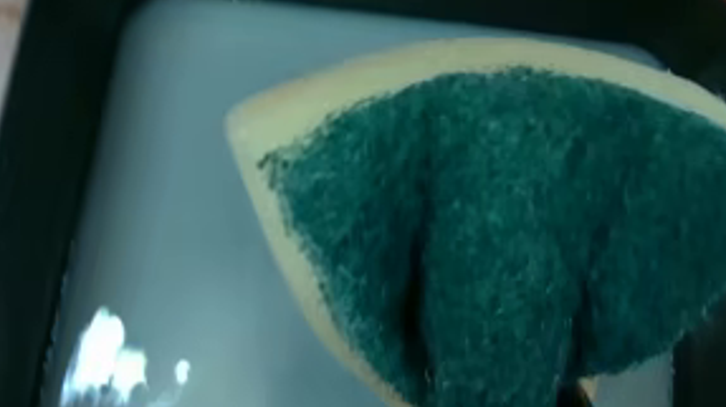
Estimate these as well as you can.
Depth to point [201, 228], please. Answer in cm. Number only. 24.3
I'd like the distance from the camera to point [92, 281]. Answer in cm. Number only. 24.2
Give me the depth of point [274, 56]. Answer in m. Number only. 0.252
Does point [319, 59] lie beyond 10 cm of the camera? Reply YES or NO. YES
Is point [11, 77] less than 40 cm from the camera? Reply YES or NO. YES
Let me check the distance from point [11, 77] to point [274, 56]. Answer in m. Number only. 0.071
